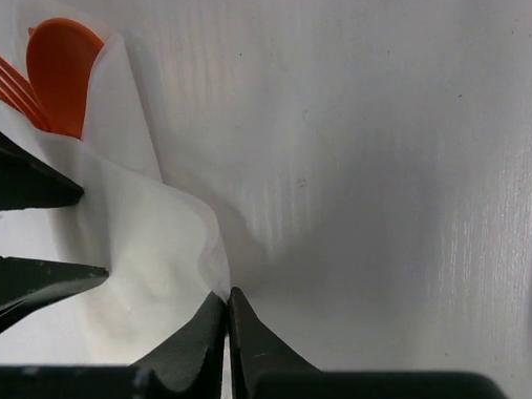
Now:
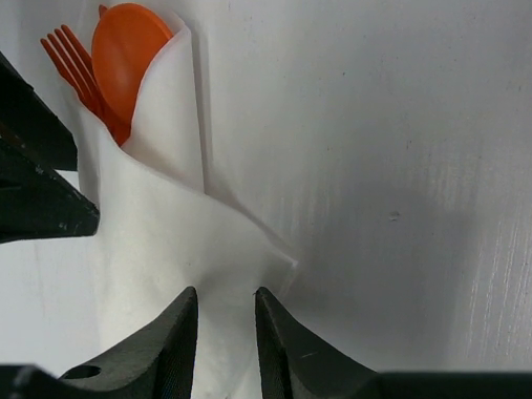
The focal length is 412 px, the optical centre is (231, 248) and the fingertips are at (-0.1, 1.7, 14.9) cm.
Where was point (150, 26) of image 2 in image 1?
[81, 37]
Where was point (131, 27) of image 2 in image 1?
[62, 40]
